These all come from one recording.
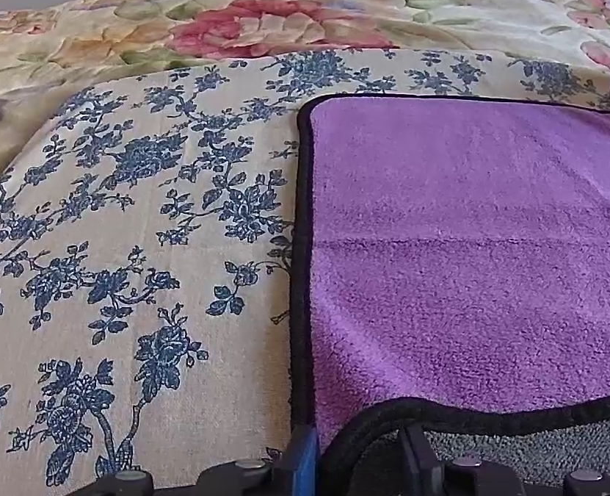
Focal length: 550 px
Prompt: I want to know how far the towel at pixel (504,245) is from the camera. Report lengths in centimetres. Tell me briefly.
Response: Looks like 25.4 centimetres.

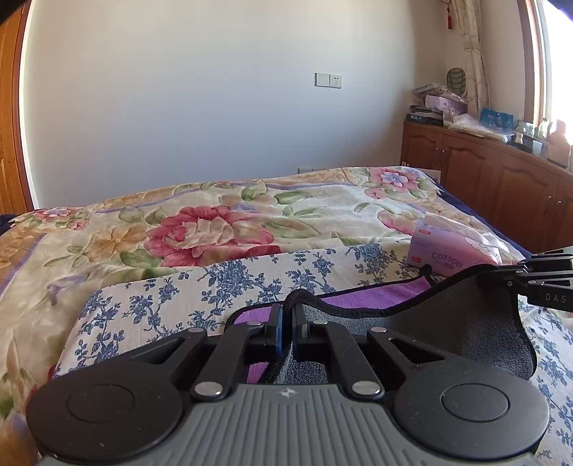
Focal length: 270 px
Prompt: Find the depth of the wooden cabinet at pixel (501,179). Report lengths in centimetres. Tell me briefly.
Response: About 94.3 centimetres from the camera.

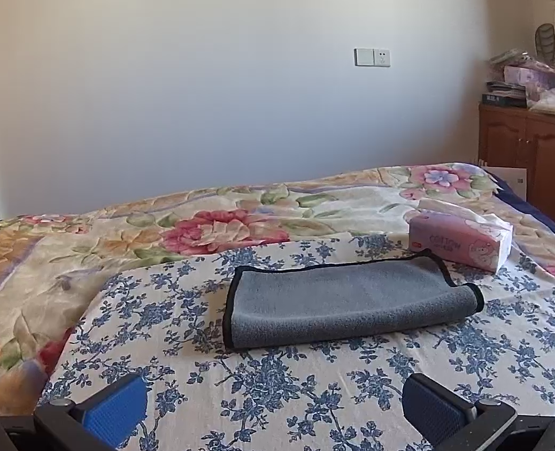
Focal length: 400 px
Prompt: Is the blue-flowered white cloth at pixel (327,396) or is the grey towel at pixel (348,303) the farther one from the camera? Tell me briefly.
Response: I'd go with the grey towel.

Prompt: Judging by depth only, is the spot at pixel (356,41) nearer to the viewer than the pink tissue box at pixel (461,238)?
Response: No

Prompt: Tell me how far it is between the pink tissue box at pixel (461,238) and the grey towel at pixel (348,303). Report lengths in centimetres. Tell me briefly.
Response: Best guess: 22.0 centimetres.

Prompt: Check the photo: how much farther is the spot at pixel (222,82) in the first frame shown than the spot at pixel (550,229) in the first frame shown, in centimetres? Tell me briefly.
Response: By about 18.2 centimetres.

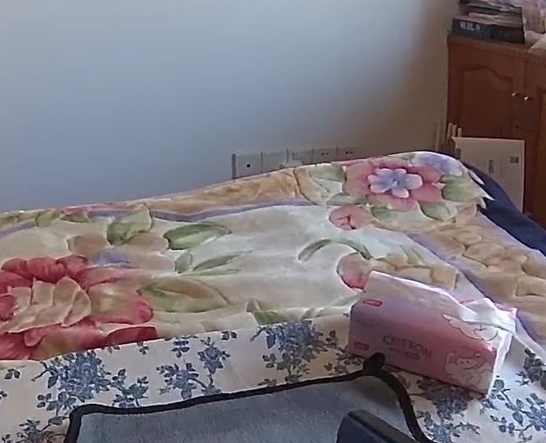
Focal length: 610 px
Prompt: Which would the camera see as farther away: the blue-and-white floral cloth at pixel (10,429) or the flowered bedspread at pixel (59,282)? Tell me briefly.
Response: Looks like the flowered bedspread.

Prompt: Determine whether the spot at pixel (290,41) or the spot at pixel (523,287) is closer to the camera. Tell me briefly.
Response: Should be the spot at pixel (523,287).

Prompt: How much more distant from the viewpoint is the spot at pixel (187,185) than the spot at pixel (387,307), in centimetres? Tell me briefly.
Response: Depth difference is 122.6 centimetres.

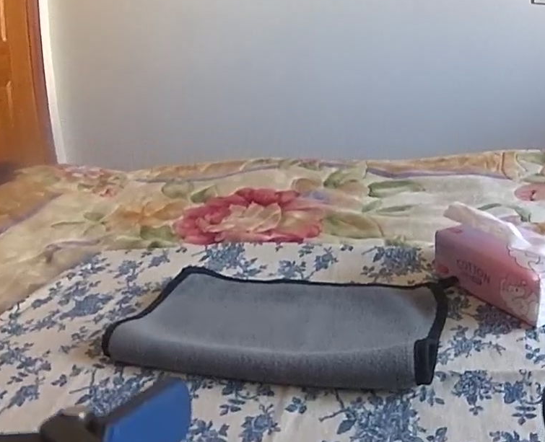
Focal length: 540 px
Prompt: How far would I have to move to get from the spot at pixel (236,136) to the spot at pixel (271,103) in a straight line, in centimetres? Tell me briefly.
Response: 18.2 centimetres

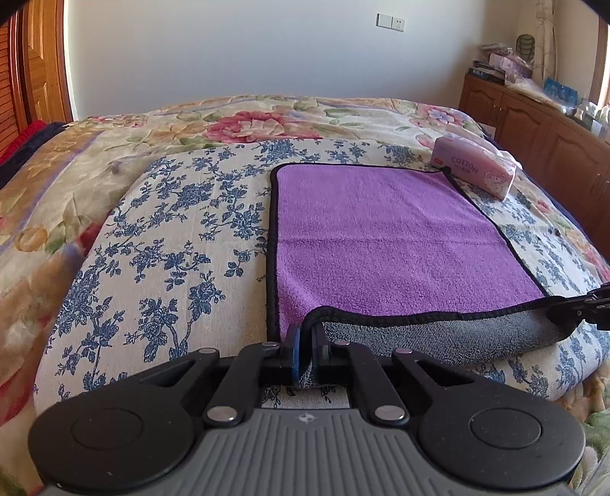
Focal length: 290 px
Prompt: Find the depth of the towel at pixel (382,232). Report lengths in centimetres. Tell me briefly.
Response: It's 28.1 centimetres away.

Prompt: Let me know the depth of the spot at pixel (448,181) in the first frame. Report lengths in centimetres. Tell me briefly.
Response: 30.1 centimetres or so.

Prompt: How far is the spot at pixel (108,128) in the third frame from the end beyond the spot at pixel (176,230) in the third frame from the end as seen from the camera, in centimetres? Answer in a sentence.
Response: The spot at pixel (108,128) in the third frame from the end sits 74.3 centimetres further back.

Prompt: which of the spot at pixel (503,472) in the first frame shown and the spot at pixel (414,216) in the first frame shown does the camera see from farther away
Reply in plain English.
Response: Probably the spot at pixel (414,216) in the first frame shown.

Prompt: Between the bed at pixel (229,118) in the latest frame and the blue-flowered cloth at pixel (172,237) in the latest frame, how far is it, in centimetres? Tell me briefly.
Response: Looks like 50.9 centimetres.

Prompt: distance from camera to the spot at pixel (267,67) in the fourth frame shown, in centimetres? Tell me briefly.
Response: 175.6 centimetres, roughly.

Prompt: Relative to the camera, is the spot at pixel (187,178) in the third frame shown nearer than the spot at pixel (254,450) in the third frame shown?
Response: No

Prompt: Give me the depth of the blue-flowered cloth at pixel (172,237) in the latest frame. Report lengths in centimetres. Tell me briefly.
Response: Depth: 26.3 centimetres.

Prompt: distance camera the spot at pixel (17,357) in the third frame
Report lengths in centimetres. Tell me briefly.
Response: Roughly 42.9 centimetres from the viewpoint.

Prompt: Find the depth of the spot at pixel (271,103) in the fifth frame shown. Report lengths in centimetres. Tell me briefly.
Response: 184.7 centimetres or so.

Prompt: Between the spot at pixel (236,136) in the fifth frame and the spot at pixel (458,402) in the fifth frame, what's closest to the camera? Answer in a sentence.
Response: The spot at pixel (458,402) in the fifth frame is closer to the camera.

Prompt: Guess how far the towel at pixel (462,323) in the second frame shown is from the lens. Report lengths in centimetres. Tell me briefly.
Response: Maybe 18.5 centimetres.

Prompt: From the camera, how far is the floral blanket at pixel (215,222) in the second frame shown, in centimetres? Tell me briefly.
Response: Roughly 56.4 centimetres from the viewpoint.

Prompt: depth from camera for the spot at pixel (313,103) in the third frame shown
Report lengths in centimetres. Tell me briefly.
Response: I'd say 174.0 centimetres.

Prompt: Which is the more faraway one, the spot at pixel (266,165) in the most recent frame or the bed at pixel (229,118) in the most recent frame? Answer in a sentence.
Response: The bed at pixel (229,118) in the most recent frame is deeper.

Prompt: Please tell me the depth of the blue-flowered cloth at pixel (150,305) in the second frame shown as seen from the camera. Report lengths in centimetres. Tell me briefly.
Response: Somewhere near 30.4 centimetres.

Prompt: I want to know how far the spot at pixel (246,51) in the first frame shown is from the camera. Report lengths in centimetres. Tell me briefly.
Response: Looks like 56.3 centimetres.

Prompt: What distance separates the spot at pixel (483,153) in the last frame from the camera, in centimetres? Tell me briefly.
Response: Around 38.4 centimetres.

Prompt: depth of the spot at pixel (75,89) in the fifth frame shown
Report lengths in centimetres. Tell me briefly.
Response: Its depth is about 205.0 centimetres.

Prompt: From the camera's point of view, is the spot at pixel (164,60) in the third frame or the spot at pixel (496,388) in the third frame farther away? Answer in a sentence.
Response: The spot at pixel (164,60) in the third frame is more distant.

